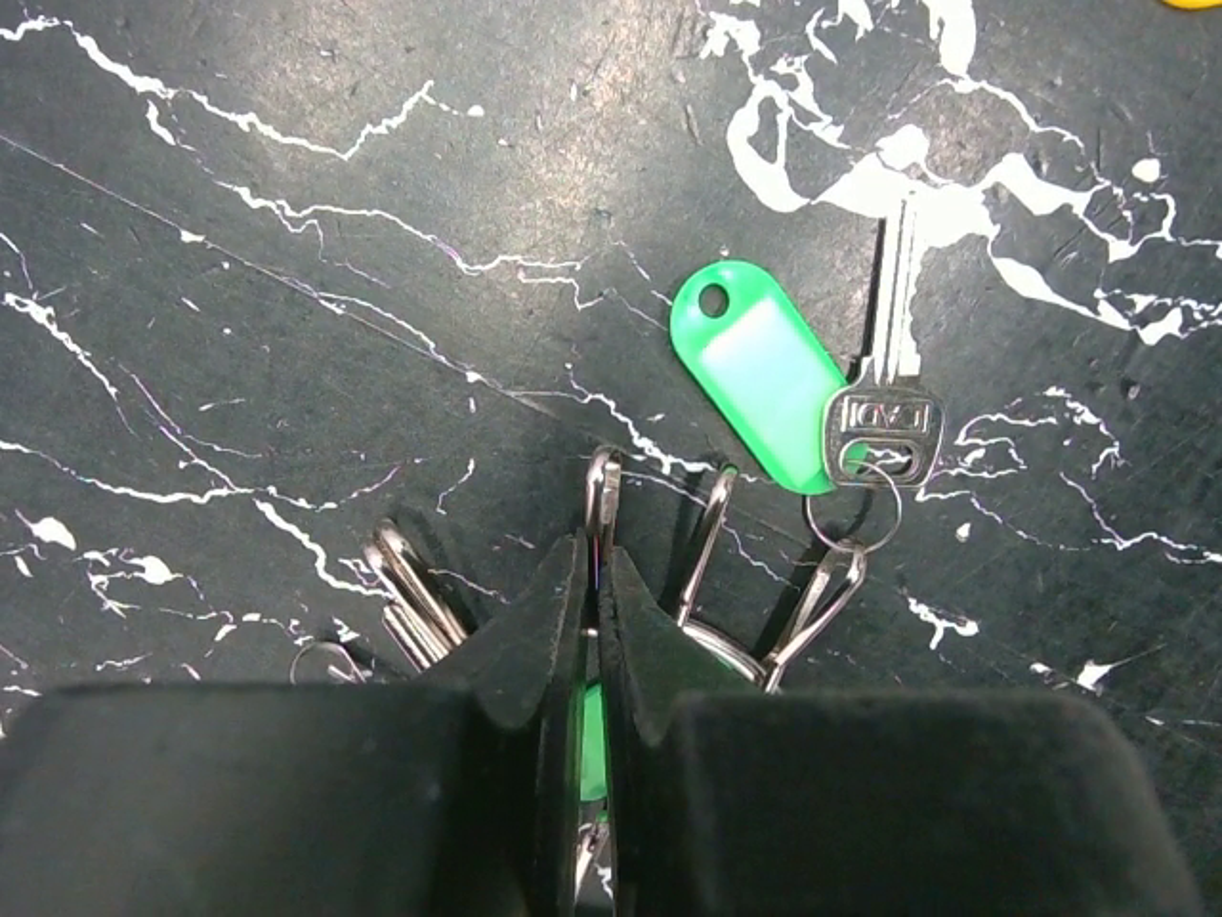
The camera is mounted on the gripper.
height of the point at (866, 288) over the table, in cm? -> Around 0.0cm.
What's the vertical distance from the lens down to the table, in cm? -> Around 14.3cm.
